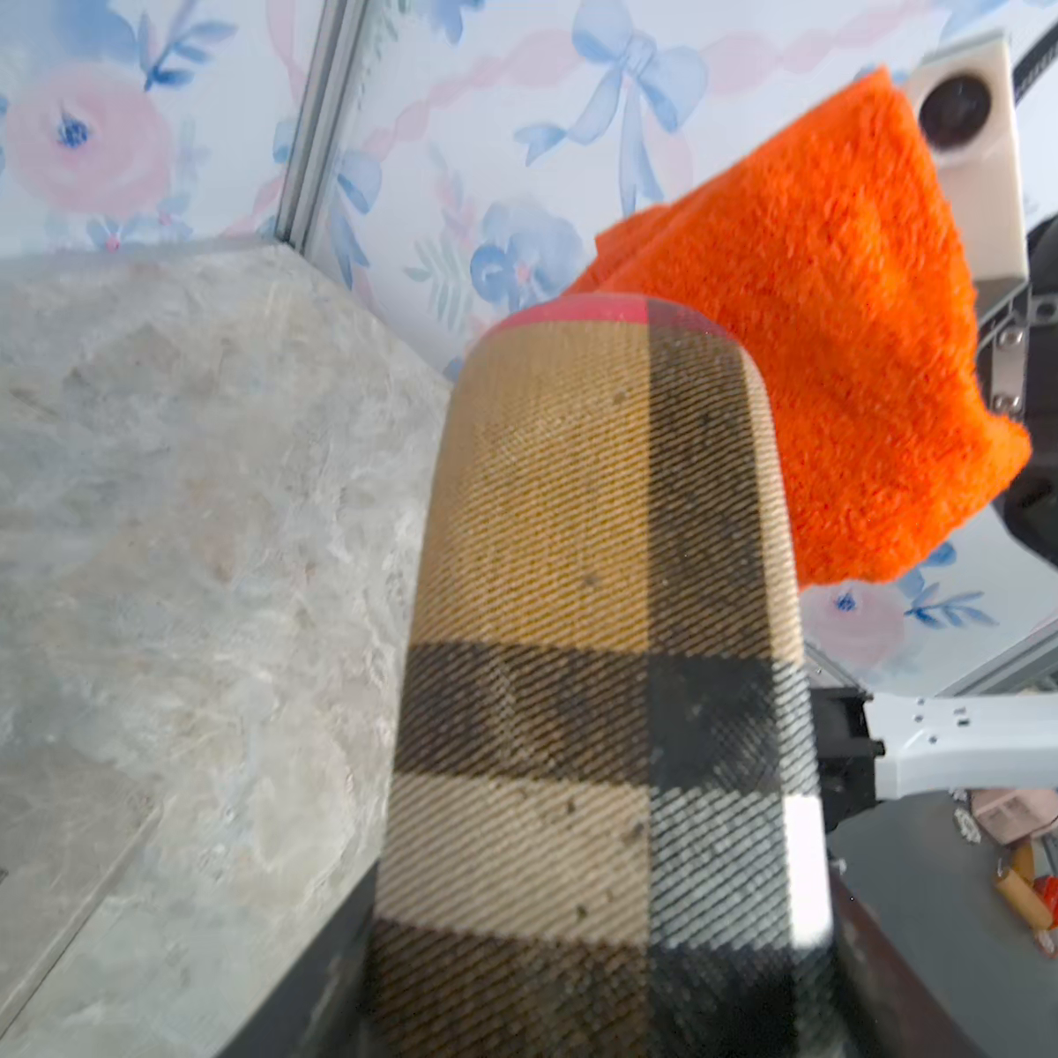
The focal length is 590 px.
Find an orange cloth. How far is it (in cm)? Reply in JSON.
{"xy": [810, 248], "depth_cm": 13.8}
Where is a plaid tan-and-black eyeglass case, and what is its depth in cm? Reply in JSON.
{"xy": [605, 909], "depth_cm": 6.8}
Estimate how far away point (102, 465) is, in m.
0.42
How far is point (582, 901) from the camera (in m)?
0.07
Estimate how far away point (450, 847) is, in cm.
7.2
